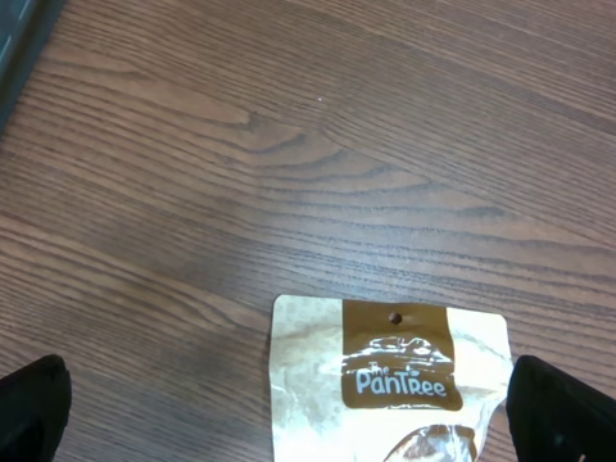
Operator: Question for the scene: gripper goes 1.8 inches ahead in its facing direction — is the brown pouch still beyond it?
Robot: Yes
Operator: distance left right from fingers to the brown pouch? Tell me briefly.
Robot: Close to 2.6 inches to the right.
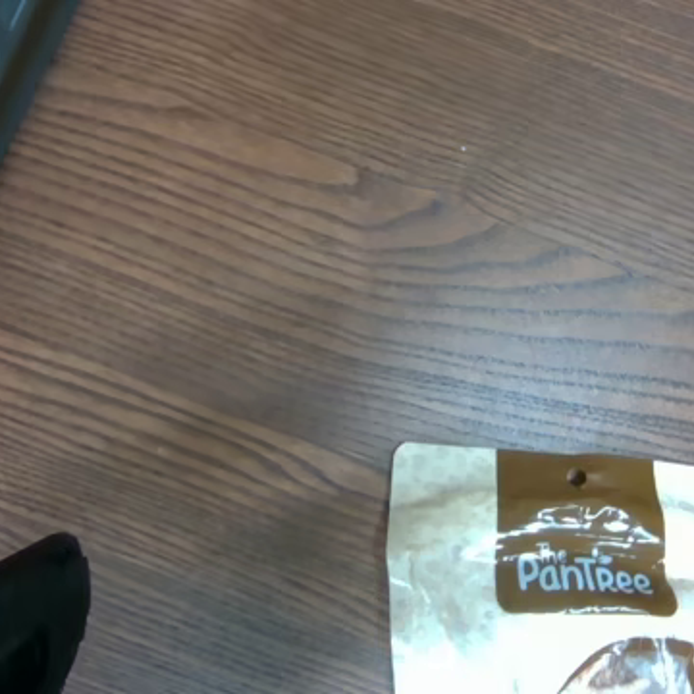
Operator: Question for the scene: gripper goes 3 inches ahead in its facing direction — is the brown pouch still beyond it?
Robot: Yes
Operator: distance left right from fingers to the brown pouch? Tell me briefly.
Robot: Close to 2.6 inches to the right.
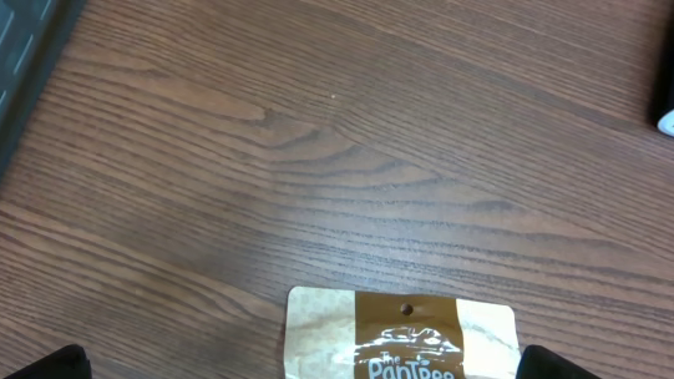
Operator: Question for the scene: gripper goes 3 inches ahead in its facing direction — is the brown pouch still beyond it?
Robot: Yes
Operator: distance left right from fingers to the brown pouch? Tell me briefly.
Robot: Close to 2.6 inches to the right.
